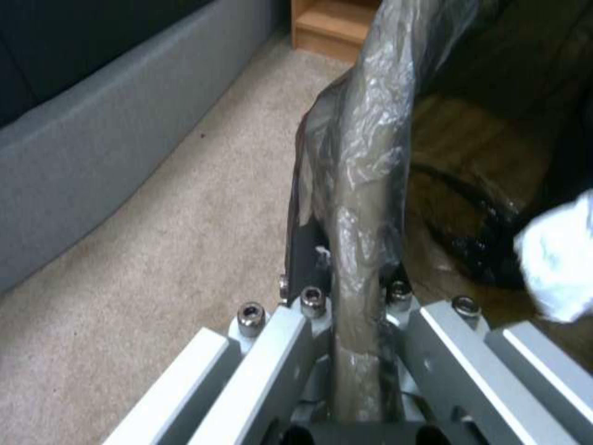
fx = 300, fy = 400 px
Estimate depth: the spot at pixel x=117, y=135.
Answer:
It's roughly 54.2 centimeters from the lens.
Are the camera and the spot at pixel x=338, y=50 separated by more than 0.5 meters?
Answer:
yes
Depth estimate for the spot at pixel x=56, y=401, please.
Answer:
Roughly 40.7 centimeters.
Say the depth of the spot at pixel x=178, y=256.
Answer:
I'd say 53.8 centimeters.
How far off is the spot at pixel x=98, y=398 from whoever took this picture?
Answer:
It's 41.0 centimeters away.
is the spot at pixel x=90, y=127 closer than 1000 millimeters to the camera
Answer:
yes
